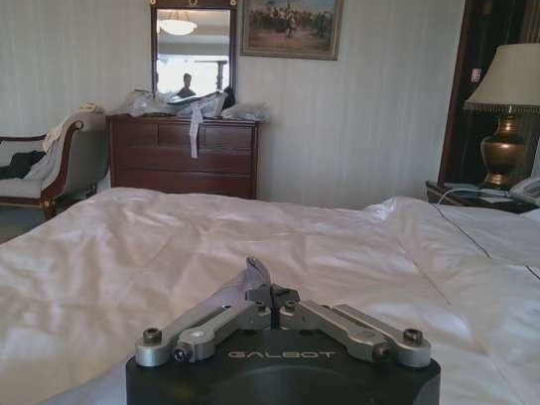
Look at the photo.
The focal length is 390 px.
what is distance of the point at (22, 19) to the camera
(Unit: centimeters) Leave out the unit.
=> 321.9
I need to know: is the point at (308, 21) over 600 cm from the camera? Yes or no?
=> no
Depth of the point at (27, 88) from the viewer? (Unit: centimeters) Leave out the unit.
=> 335.5
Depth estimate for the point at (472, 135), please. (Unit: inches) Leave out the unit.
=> 127.4
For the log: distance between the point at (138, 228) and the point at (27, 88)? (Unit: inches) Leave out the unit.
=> 120.8
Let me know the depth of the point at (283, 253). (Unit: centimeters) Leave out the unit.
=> 101.4
